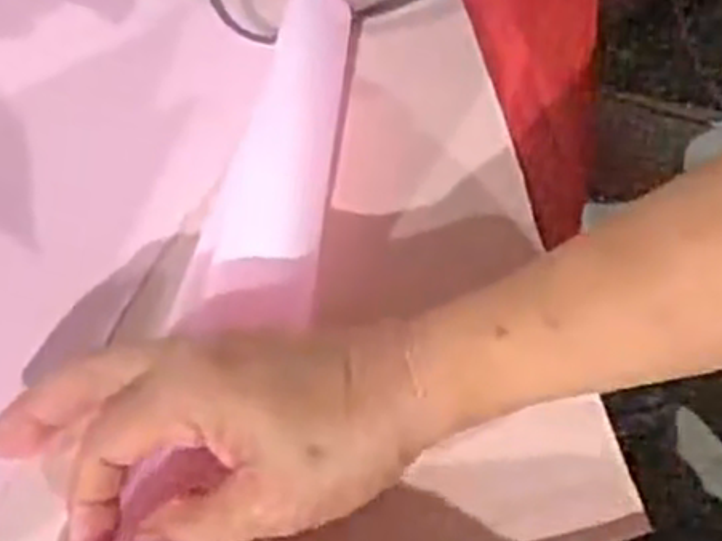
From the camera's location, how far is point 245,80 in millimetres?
465

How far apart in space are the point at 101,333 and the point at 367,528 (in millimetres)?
133

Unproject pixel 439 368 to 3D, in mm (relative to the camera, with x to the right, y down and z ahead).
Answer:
(25, 31, 351)

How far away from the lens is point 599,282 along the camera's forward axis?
0.338 m

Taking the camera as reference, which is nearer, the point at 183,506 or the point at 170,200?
the point at 183,506

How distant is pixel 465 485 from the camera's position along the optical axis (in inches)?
15.50

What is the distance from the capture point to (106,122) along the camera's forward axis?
46.8cm

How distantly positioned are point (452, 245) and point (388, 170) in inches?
1.63

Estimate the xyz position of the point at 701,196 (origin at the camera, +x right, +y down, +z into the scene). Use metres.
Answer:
(0.103, -0.022, 0.330)

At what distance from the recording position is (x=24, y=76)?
481 mm

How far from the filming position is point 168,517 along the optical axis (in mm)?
372

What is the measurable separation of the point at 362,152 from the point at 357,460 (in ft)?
0.464

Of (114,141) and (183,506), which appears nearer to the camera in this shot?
(183,506)

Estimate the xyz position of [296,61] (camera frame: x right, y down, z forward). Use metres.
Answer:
(-0.023, -0.077, 0.414)

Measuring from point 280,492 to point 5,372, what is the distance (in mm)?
137

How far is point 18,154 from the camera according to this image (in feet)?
1.543

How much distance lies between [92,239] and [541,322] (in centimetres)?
19.7

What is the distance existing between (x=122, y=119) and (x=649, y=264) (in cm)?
23.8

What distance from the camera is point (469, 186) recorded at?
43.9 centimetres

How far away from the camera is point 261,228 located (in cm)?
41.5
